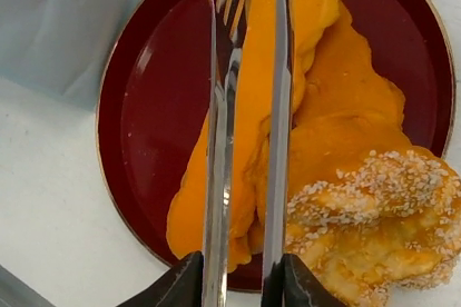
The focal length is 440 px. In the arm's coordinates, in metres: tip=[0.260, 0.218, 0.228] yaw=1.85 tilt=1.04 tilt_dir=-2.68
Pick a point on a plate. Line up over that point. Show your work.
Plate: at (153, 106)
Where the gripper would land: (242, 264)
Offset right in the image ≈ -0.165 m
Offset up in the image ≈ 0.151 m
Image right, in the arm's axes = (cos(yaw), sin(yaw)) = (cos(1.85), sin(1.85)) = (-0.276, 0.961)
Image up, in the arm's axes = (-sin(yaw), cos(yaw)) = (-0.961, -0.276)
Move = offset right × image right + offset up × image up = -0.165 × (-0.276, 0.961) + 0.151 × (-0.961, -0.276) = (-0.100, -0.200) m
Target = tip + move = (0.260, 0.218) + (-0.100, -0.200) = (0.160, 0.018) m
Length of the move = √((-0.100)² + (-0.200)²) = 0.224 m
Already lined up (within 0.02 m)? 0.224 ≥ 0.02, so no
